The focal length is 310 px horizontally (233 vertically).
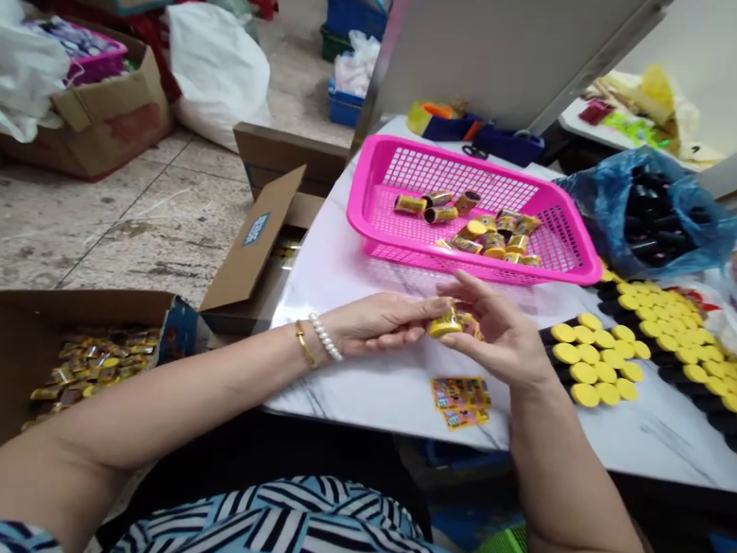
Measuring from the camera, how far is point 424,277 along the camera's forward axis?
1.370 feet

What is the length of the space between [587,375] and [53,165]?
1670 mm

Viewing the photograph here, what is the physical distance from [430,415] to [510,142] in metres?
0.73

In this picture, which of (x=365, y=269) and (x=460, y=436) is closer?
(x=460, y=436)

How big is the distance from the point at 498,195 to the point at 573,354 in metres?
0.35

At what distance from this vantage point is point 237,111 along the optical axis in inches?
51.24

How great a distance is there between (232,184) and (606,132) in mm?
1387

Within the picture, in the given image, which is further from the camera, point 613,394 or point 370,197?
point 370,197

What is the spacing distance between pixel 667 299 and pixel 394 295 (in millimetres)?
498

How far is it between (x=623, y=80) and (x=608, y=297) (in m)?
1.42

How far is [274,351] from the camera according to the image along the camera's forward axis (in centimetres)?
26.2

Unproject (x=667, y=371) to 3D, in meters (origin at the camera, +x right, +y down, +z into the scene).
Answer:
(0.466, 0.195, 0.449)

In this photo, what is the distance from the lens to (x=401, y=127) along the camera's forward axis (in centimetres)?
64.1

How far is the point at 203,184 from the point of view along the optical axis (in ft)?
4.29

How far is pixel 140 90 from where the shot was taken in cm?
106.9

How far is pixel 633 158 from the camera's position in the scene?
49.0 centimetres

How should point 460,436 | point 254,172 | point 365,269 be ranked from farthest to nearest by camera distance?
point 254,172, point 365,269, point 460,436

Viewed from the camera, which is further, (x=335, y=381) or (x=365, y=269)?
(x=365, y=269)

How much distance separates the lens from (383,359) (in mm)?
336

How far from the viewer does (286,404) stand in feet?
0.96

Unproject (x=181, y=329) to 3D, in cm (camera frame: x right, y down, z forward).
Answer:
(-43.8, 16.6, 74.0)

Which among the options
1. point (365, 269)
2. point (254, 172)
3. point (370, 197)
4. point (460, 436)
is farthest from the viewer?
point (254, 172)

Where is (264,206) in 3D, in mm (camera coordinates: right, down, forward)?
(-258, -234, 785)
